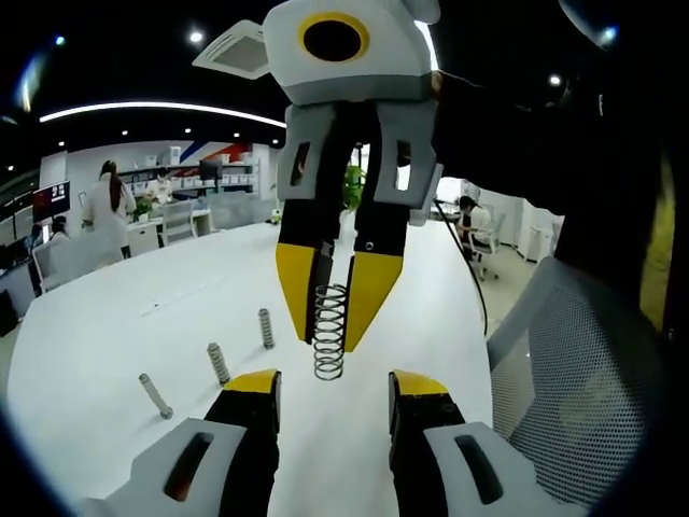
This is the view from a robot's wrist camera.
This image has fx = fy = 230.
**Question:** Which one's nearer, the point at <185, 165> or the point at <503, 271>?
**Answer:** point at <503, 271>

**Question:** What's the camera's distance to the point at <306, 340> in cm? Digits only.
**Answer:** 10.7

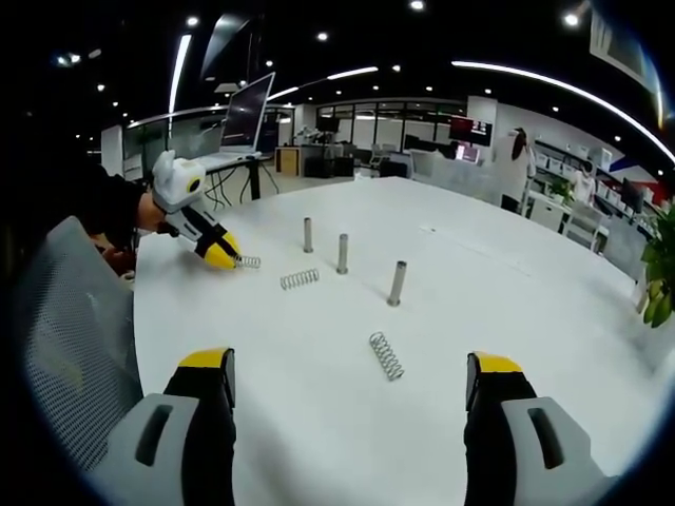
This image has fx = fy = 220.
**Question:** Which one's nearer, the point at <430, 160> or the point at <286, 177>?
**Answer:** point at <430, 160>

**Question:** What's the camera's distance to the point at <385, 202> in cm? Digits only.
**Answer:** 66.6

